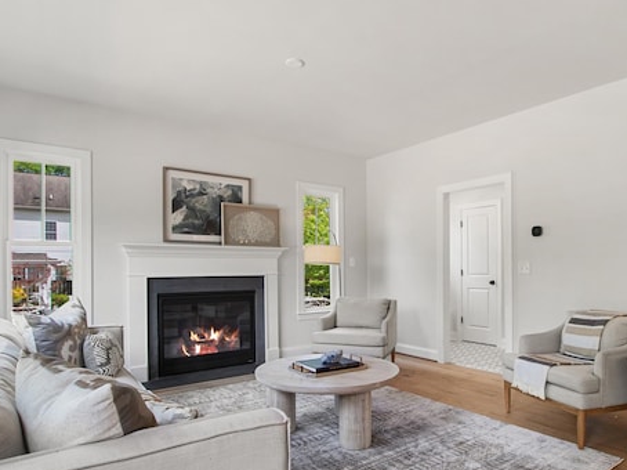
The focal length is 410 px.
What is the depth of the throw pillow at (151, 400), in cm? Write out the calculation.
Endpoints: (113, 377), (191, 419)
Physical size ≈ 26.3 cm
Apparent size = sqrt((191 - 113)^2 + (419 - 377)^2) = 89 px
Distance from the camera = focal length * physical size / apparent size = 410 * 26.3 / 89 = 121.2 cm
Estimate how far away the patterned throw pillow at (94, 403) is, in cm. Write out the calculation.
Endpoints: (16, 409), (150, 409)
Physical size ≈ 33.9 cm
Apparent size = 150 - 16 = 134 px
Distance from the camera = focal length * physical size / apparent size = 410 * 33.9 / 134 = 103.7 cm
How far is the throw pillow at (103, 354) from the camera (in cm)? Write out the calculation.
Endpoints: (103, 332), (103, 375)
Physical size ≈ 25.6 cm
Apparent size = 375 - 332 = 43 px
Distance from the camera = focal length * physical size / apparent size = 410 * 25.6 / 43 = 244.1 cm
